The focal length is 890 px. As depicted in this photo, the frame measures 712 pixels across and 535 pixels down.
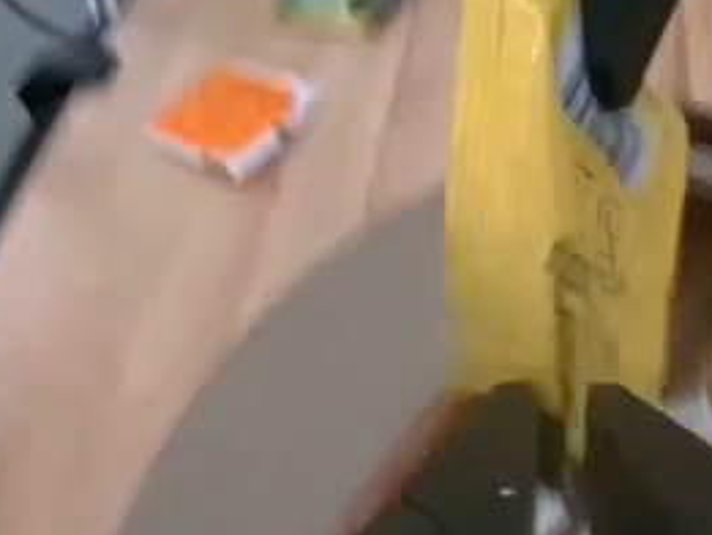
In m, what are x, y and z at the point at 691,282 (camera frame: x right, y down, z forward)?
(0.113, 0.005, 0.284)

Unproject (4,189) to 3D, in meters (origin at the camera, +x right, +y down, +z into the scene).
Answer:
(-0.177, -0.040, 0.483)

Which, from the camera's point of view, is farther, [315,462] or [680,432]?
[315,462]

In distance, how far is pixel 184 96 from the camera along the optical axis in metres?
0.475

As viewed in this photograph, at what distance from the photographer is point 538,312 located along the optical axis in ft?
0.356

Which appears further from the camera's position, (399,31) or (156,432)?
(399,31)

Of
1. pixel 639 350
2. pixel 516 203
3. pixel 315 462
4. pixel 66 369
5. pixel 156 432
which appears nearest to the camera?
pixel 516 203

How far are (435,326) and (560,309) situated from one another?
0.716ft

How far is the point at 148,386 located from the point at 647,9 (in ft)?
0.911

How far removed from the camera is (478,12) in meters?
0.112

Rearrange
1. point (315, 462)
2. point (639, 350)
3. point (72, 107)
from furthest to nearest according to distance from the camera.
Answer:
point (72, 107) → point (315, 462) → point (639, 350)

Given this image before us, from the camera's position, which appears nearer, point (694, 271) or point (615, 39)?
point (615, 39)

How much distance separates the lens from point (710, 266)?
281 mm

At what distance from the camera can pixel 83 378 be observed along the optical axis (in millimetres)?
376

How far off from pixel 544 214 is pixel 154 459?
0.846ft

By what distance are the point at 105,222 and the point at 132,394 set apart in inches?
4.21

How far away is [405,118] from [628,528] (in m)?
0.340

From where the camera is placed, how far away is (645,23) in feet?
0.411

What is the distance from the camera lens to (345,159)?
406 millimetres

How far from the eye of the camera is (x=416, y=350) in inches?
12.77

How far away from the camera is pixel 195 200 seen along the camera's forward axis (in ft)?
1.390

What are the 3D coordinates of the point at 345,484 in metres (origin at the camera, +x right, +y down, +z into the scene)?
(-0.002, 0.073, 0.299)

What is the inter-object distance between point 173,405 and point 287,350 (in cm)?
4.8
